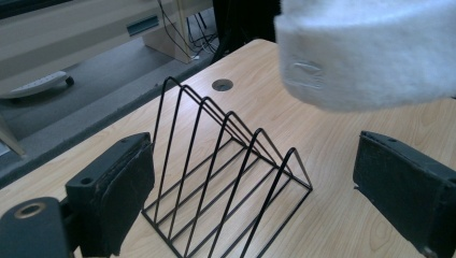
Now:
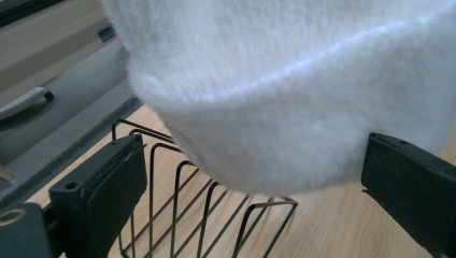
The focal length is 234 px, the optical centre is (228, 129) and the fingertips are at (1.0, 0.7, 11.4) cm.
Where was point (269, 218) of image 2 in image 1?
[291, 191]
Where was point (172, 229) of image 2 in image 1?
[204, 186]
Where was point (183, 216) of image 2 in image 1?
[218, 174]
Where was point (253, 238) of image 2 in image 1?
[278, 202]
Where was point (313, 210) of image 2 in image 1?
[328, 196]
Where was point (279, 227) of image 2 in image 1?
[296, 204]
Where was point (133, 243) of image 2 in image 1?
[159, 201]
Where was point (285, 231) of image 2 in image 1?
[300, 210]
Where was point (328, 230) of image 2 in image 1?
[340, 216]
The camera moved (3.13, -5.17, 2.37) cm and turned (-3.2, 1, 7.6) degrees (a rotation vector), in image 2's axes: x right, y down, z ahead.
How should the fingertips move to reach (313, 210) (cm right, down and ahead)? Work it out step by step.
In image 1: (328, 196)
Lens distortion: small
With the camera's turn undone = (328, 196) rotated by (3.2, -1, -7.6) degrees = (329, 168)
Parallax in y = 168 − 210 = -42 px
Pixels from centre = 168 − 129 = 39 px
Depth = (focal length × move down − pixels from centre × move ahead) ÷ parallax = (234 × (-5.17) − 39 × 2.37) ÷ (-42) = (-1209.78 − 92.43) ÷ (-42) = -1302.21 ÷ (-42) = 31.0 cm
Right of the camera ≈ 11.4 cm
Down from the camera ≈ 10.8 cm
From the fingertips = (right, down, depth) − fingertips = (11.4, 10.8, 31.0) − (1.0, 0.7, 11.4) = (10.4, 10.1, 19.6) cm
Between the fingers? no
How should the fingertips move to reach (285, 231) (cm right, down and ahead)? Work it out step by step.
In image 1: (300, 210)
Lens distortion: small
With the camera's turn undone = (300, 210) rotated by (3.2, -1, -7.6) degrees = (303, 186)
Parallax in y = 186 − 231 = -45 px
Pixels from centre = 186 − 129 = 57 px
Depth = (focal length × move down − pixels from centre × move ahead) ÷ parallax = (234 × (-5.17) − 57 × 2.37) ÷ (-45) = (-1209.78 − 135.09) ÷ (-45) = -1344.87 ÷ (-45) = 29.9 cm
Right of the camera = (x − centre x) × depth ÷ focal length = (285 − 228) × 29.9 ÷ 234 = 7.3 cm
Down from the camera = (y − centre y) × depth ÷ focal length = (231 − 129) × 29.9 ÷ 234 = 13.0 cm
From the fingertips = (right, down, depth) − fingertips = (7.3, 13.0, 29.9) − (1.0, 0.7, 11.4) = (6.3, 12.3, 18.5) cm
Between the fingers? no
